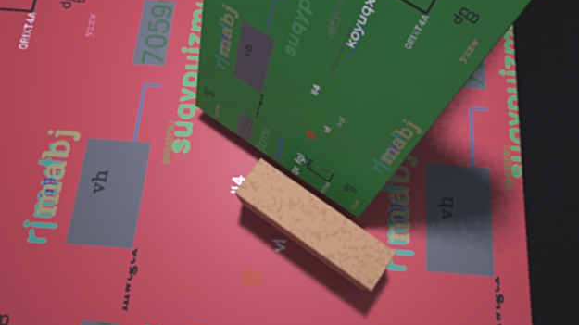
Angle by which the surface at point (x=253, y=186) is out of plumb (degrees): 90
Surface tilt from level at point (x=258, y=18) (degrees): 62
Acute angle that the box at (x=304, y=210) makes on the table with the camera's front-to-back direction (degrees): 52
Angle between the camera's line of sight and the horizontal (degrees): 72
